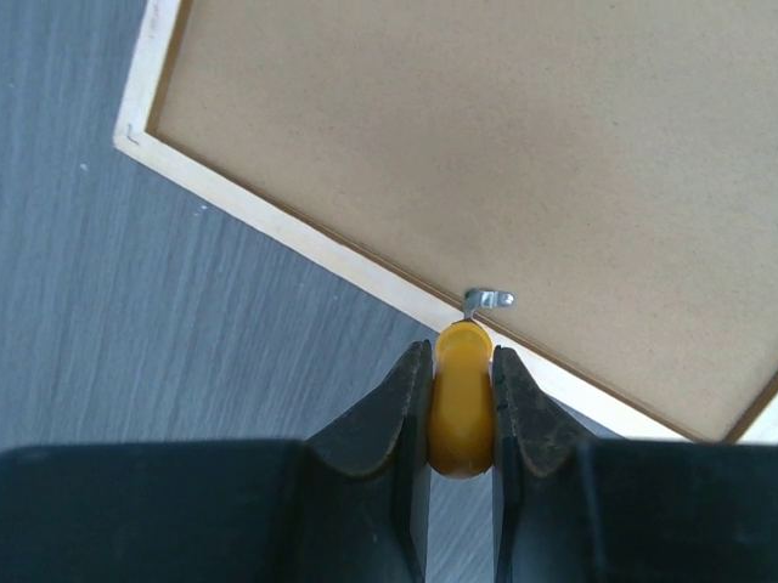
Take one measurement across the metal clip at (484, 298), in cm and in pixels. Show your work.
Actual span ≈ 2.1 cm
Edge pixels: (463, 305), (508, 292)
Span in pixels = √((508 - 463)² + (305 - 292)²) = 47 px
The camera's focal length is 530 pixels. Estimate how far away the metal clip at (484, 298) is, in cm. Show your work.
Depth = focal length × actual span / span in pixels = 530 × 2.1 / 47 = 23.7 cm
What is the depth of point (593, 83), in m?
0.21
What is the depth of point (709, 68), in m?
0.20
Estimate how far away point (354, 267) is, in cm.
24.3
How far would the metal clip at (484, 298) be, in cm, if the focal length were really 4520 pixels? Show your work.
Depth = focal length × actual span / span in pixels = 4520 × 2.1 / 47 = 202.0 cm
